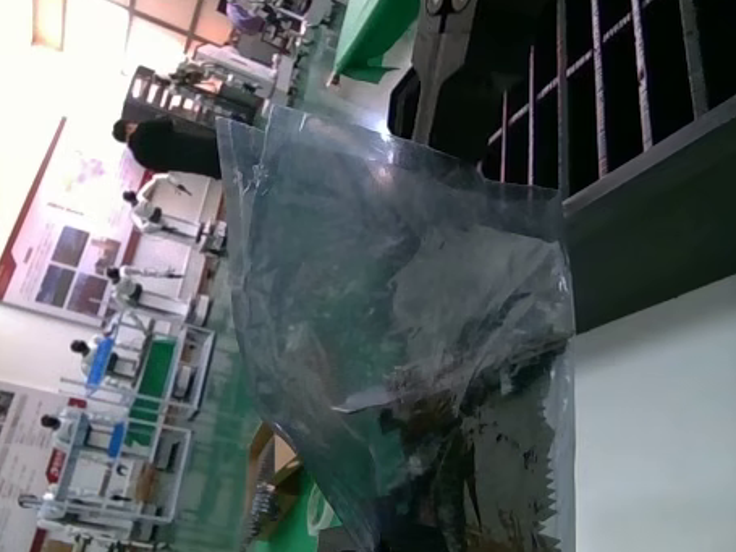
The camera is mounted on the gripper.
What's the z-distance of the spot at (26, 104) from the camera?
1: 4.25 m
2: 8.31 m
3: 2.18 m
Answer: 2
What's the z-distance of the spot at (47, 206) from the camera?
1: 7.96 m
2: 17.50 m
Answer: 1
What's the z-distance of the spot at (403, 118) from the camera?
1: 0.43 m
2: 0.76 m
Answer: 2
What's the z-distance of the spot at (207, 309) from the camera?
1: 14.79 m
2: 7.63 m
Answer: 2
